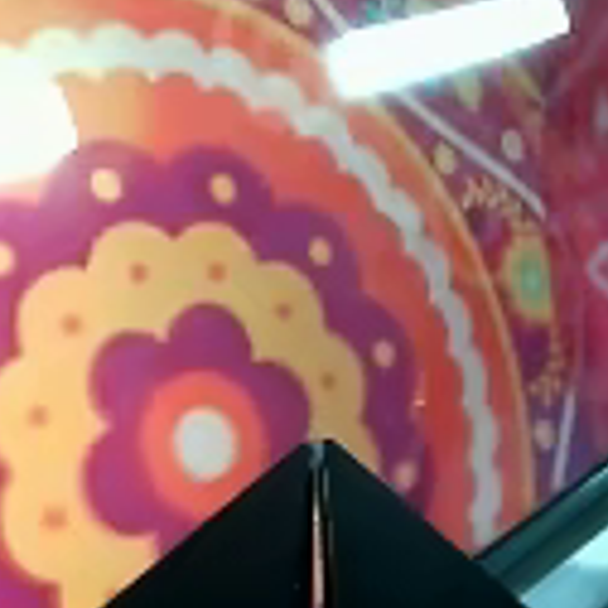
> am i right that the spot at pixel 441,475 is further from camera than the spot at pixel 185,330
Yes.
> Looking at this photo, is the spot at pixel 417,195 farther from the camera than the spot at pixel 180,123?
Yes.
> What's the depth of the spot at pixel 200,26 in this frame? Reply in plain English.
Estimated at 58.7 cm.
> Along the viewing direction, how far away is the spot at pixel 446,345? Reply in plain English.
The camera is 66.8 cm from the spot at pixel 446,345.
> camera to the spot at pixel 538,205 distance pls
Reply in plain English.
That's 74.1 cm.
